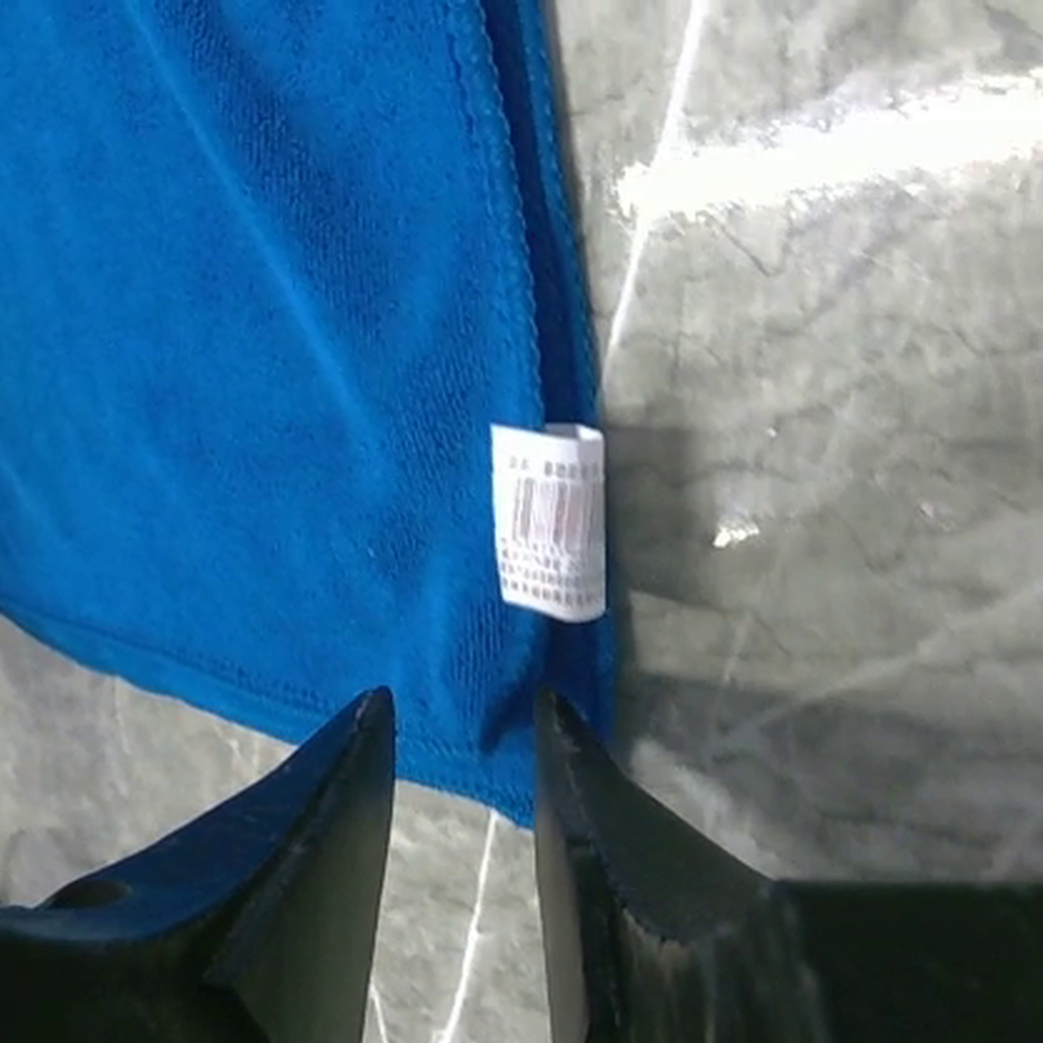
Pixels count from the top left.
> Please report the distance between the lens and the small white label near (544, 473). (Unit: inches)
5.0 in
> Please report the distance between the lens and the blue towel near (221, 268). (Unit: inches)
7.5 in
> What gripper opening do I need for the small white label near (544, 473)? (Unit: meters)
0.015 m
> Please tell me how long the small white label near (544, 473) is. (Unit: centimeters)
2.5 cm
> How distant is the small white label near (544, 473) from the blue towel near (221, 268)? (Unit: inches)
3.9 in
